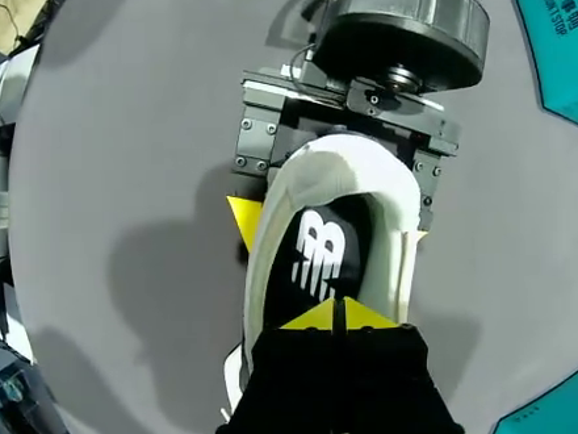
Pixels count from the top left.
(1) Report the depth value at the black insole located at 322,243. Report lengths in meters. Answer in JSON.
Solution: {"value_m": 0.163}
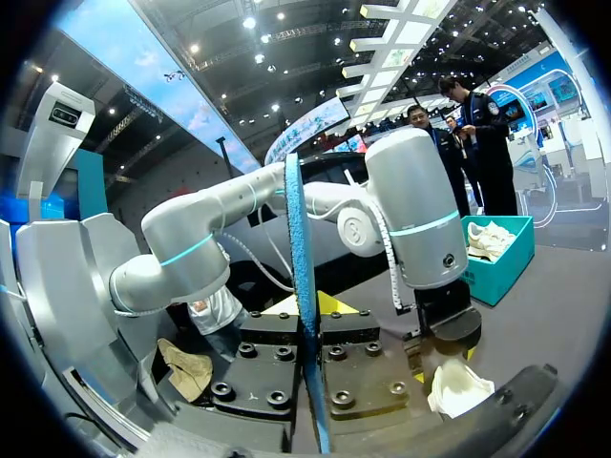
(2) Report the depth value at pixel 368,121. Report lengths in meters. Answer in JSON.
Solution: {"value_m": 6.283}
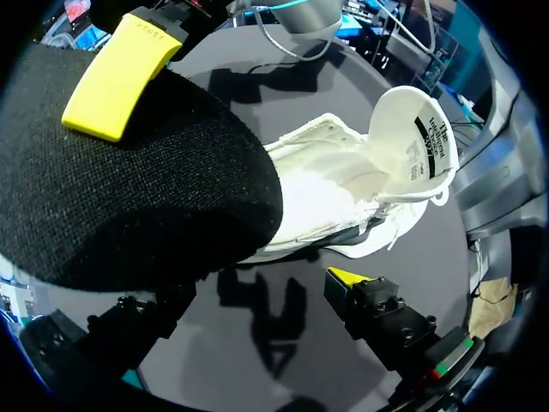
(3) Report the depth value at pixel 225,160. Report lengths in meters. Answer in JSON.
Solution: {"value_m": 0.069}
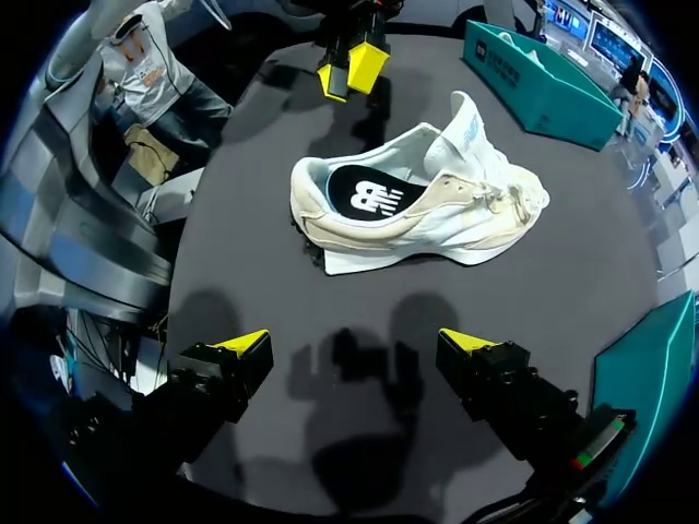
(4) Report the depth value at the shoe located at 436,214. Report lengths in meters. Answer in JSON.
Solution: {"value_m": 0.168}
